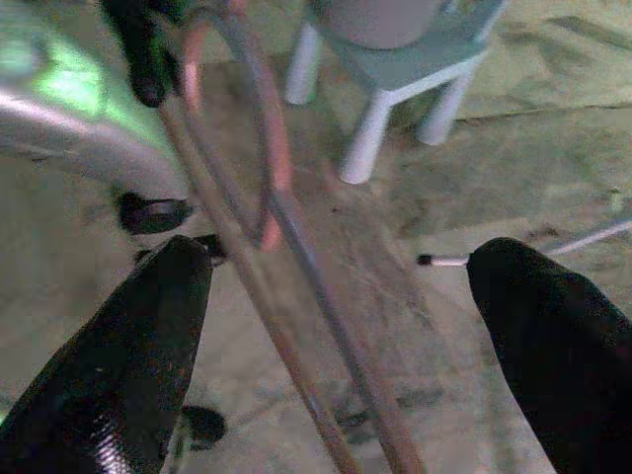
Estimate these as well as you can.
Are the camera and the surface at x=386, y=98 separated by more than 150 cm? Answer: no
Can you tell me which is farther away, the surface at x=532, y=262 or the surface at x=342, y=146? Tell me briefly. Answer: My answer is the surface at x=342, y=146.
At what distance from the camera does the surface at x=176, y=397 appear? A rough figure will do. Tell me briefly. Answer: Looks like 8 cm.
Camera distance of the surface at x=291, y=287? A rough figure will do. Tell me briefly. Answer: Somewhere near 84 cm.
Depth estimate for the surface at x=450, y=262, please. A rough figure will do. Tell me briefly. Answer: The camera is 89 cm from the surface at x=450, y=262.
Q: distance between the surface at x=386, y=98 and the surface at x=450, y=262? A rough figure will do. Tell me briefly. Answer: Somewhere around 38 cm.
